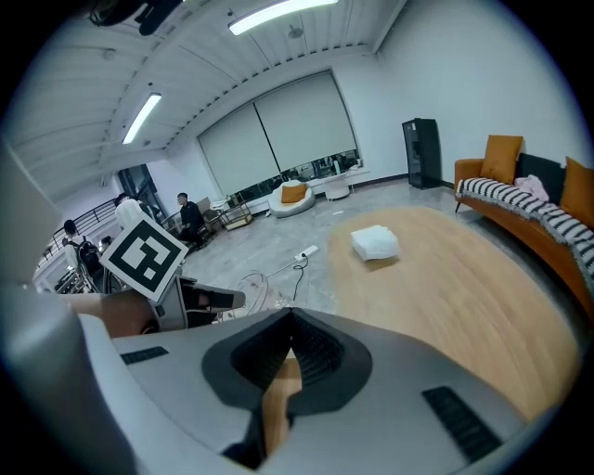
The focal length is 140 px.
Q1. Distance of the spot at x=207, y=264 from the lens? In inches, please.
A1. 76.6

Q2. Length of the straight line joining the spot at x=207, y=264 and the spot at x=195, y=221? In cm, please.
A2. 135.9

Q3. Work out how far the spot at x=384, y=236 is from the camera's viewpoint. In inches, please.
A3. 12.9

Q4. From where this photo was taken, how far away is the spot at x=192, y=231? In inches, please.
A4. 103.2

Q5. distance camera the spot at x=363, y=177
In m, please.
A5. 2.529

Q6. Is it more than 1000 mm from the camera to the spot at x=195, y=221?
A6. yes

